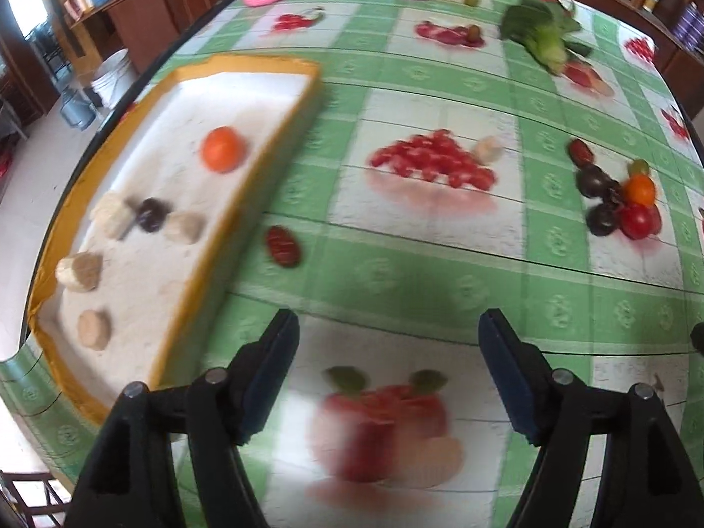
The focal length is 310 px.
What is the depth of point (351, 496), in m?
0.126
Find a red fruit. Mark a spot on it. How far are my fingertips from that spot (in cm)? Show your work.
Where the fingertips would meet: at (387, 312), depth ≈ 13.1 cm
Red fruit: at (282, 245), depth ≈ 17.7 cm
Ahead = object depth − fingertip depth = 17.7 − 13.1 = 4.6 cm
Right of the fingertips ≈ -6.3 cm
Down from the fingertips ≈ -2.7 cm
Distance = √(ahead² + right² + down²) = √(4.6² + (-6.3)² + (-2.7)²) = 8.3 cm
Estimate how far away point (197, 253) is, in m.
0.182
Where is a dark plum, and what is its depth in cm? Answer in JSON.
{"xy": [153, 214], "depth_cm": 17.7}
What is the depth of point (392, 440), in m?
0.143
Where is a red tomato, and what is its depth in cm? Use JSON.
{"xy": [638, 222], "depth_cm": 18.9}
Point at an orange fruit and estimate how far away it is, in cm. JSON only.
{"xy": [640, 189], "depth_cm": 19.7}
